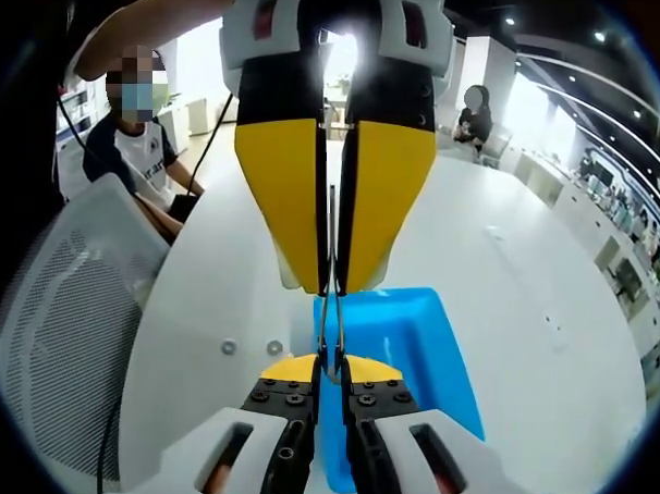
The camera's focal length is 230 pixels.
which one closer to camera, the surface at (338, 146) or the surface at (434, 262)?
The surface at (434, 262).
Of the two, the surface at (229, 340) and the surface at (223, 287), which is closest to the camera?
The surface at (229, 340).
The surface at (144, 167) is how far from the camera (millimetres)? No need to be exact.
About 559 millimeters.
